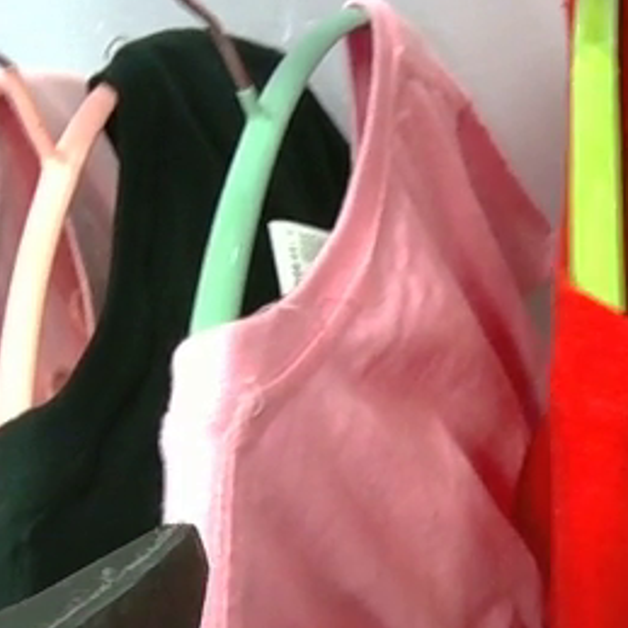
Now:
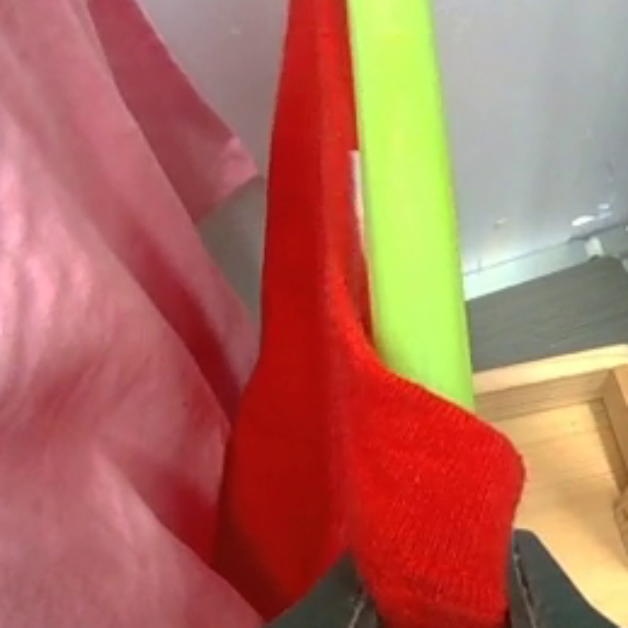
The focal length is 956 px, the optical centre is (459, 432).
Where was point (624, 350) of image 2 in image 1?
out of view
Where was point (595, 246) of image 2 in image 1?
out of view
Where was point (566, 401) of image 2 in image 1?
out of view
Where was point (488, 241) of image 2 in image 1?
out of view
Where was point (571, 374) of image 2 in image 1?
out of view
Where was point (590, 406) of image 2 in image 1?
out of view
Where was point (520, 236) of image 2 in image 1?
out of view
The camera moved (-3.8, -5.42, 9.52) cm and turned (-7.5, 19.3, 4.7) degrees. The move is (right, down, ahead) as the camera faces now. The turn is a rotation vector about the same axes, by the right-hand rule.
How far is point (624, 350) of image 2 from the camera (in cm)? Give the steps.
In image 1: out of view, so can't triangulate
Depth: about 62.6 cm
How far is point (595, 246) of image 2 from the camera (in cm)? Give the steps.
In image 1: out of view, so can't triangulate
Depth: about 74.2 cm
